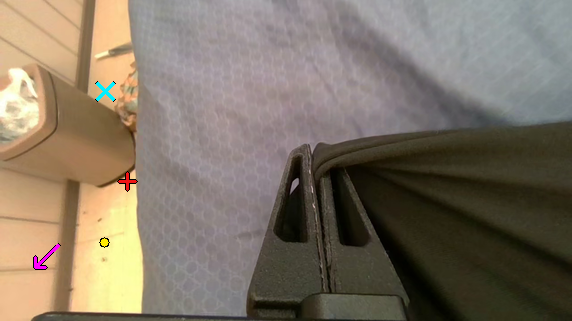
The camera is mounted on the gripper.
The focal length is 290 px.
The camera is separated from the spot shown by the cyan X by 1.076 meters.
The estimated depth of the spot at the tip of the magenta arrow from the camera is 0.841 meters.
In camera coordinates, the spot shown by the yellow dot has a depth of 0.924 meters.
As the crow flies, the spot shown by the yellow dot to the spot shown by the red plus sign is 0.205 meters.
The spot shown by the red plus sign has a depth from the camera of 0.966 meters.
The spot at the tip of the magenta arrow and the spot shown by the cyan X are 0.623 meters apart.
